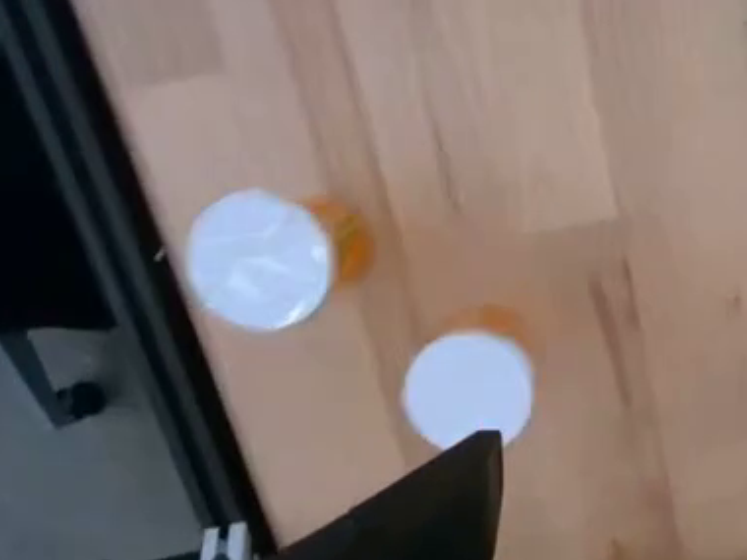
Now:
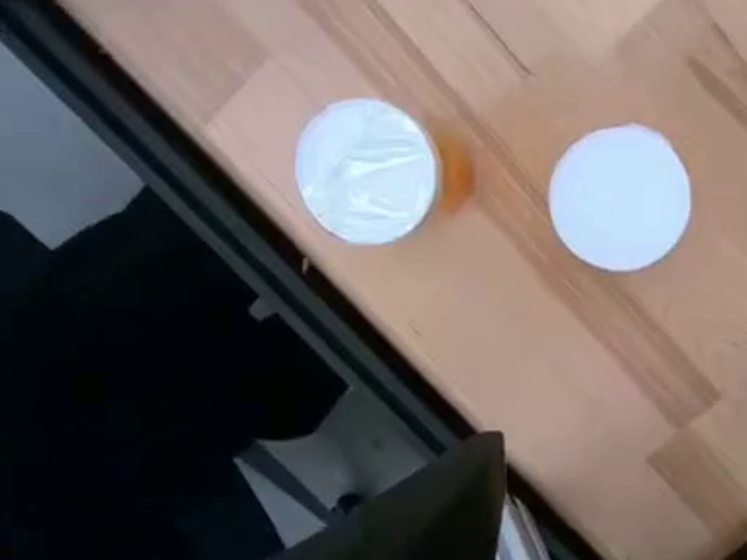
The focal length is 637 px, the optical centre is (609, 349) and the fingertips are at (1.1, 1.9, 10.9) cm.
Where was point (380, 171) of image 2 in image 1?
[272, 273]
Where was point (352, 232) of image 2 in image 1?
[222, 303]
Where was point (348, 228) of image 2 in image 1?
[220, 297]
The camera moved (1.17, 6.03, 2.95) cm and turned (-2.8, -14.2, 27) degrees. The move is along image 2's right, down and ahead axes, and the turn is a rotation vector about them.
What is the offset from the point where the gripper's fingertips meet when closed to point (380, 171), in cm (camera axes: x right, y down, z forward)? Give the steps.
In image 1: (272, 273)
Lens distortion: small
With the camera's turn undone = (272, 273) rotated by (2.8, 14.2, -27) degrees = (444, 363)
Parallax in y = 363 − 171 = 192 px
Pixels from centre = 363 − 349 = 14 px
Depth = (focal length × move down − pixels from centre × move ahead) ÷ parallax = (637 × 6.03 − 14 × 2.95) ÷ 192 = (3841.11 − 41.3) ÷ 192 = 3799.81 ÷ 192 = 19.8 cm
Right of the camera = (x − centre x) × depth ÷ focal length = (380 − 609) × 19.8 ÷ 637 = -7.1 cm
Down from the camera = (y − centre y) × depth ÷ focal length = (171 − 349) × 19.8 ÷ 637 = -5.5 cm
From the fingertips = (right, down, depth) − fingertips = (-7.1, -5.5, 19.8) − (1.1, 1.9, 10.9) = (-8.2, -7.4, 8.9) cm
Would closing now pinch that exact spot? no
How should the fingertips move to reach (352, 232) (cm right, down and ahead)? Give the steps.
In image 1: (222, 303)
Lens distortion: small
With the camera's turn undone = (222, 303) rotated by (2.8, 14.2, -27) degrees = (421, 407)
Parallax in y = 407 − 232 = 175 px
Pixels from centre = 407 − 349 = 58 px
Depth = (focal length × move down − pixels from centre × move ahead) ÷ parallax = (637 × 6.03 − 58 × 2.95) ÷ 175 = (3841.11 − 171.1) ÷ 175 = 3670.01 ÷ 175 = 21.0 cm
Right of the camera = (x − centre x) × depth ÷ focal length = (352 − 609) × 21.0 ÷ 637 = -8.5 cm
Down from the camera = (y − centre y) × depth ÷ focal length = (232 − 349) × 21.0 ÷ 637 = -3.9 cm
From the fingertips = (right, down, depth) − fingertips = (-8.5, -3.9, 21.0) − (1.1, 1.9, 10.9) = (-9.6, -5.8, 10.1) cm
Would closing now pinch that exact spot? no
